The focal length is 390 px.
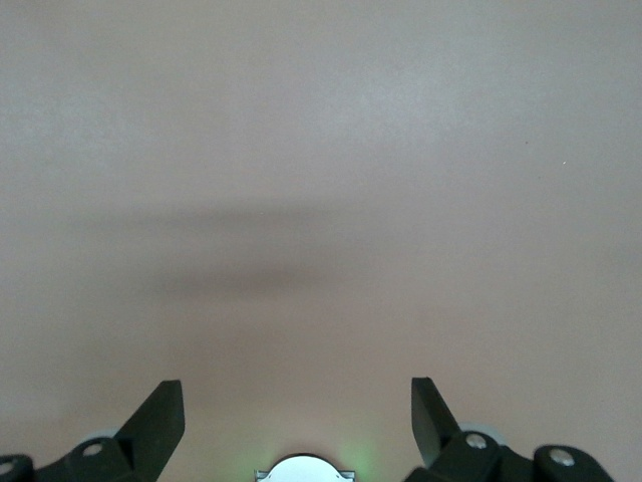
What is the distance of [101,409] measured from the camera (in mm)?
703

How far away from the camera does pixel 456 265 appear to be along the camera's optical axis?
0.619 meters

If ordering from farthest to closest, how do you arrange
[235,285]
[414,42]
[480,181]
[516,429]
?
[516,429], [235,285], [480,181], [414,42]

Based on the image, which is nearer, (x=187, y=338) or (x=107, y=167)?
(x=107, y=167)

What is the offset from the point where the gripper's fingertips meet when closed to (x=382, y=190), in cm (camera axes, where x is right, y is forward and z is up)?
(10.1, 43.2, 14.0)

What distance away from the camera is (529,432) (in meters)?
0.685

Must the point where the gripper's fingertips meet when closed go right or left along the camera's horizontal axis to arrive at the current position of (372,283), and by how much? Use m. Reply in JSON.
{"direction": "right", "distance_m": 0.090}

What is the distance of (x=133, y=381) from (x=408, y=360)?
0.486 meters

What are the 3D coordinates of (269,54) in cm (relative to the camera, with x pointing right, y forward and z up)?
(-7.8, 55.6, 27.0)

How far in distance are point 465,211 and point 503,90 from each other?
7.09 inches

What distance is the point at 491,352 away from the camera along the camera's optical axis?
652mm

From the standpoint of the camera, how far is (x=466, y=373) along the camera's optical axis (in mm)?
663

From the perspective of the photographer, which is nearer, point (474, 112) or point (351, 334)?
point (474, 112)

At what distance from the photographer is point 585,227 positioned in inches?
23.52

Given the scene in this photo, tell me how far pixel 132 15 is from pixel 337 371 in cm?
63.3

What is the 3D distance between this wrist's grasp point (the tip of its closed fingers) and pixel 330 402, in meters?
0.567

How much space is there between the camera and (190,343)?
0.665 m

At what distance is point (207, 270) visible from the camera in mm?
634

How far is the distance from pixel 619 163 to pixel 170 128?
2.217 ft

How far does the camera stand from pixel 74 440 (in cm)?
72.2

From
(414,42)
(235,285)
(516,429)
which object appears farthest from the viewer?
(516,429)

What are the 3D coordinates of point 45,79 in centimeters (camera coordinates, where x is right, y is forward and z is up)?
(-41.4, 57.3, 24.2)

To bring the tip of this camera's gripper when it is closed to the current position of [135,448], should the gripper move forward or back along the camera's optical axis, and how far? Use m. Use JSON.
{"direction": "back", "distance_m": 0.050}

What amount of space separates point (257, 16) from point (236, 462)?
2.482 ft

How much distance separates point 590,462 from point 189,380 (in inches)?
27.08

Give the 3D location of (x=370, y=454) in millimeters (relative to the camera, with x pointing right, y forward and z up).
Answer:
(87, 709, -389)

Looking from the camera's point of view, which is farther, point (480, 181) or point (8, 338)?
point (8, 338)
